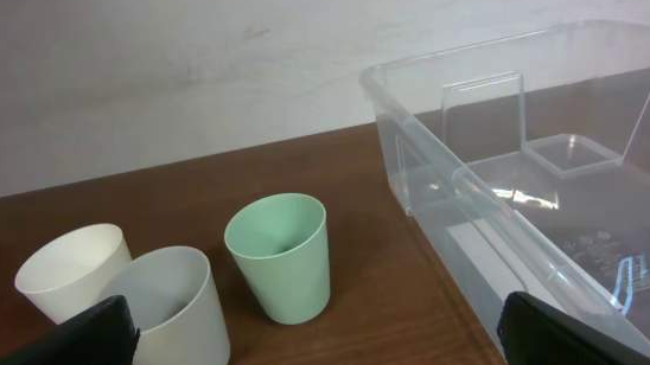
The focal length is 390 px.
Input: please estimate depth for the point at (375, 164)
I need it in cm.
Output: Looks like 51.4 cm.
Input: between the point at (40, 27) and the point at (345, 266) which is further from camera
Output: That's the point at (40, 27).
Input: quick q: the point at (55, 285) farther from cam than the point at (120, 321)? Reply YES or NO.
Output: YES.
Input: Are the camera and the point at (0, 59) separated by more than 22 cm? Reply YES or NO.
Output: YES.
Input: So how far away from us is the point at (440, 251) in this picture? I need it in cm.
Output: I'd estimate 34.5 cm.
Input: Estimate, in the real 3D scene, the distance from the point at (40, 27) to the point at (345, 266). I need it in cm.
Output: That's roughly 52.3 cm.
